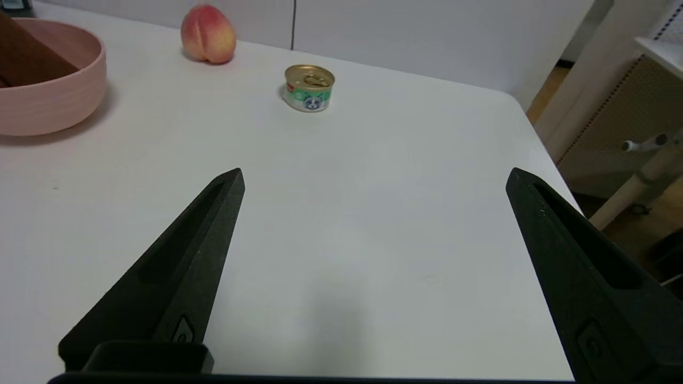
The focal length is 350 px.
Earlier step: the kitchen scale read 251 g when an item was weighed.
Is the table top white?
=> Yes, it is white.
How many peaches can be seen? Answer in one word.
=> One
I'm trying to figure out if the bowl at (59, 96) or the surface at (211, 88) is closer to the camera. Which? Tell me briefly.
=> Should be the bowl at (59, 96).
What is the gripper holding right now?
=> The gripper isn't holding anything.
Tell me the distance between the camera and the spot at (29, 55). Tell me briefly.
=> About 35.3 centimeters.
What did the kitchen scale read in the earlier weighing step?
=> The kitchen scale read 251 g.
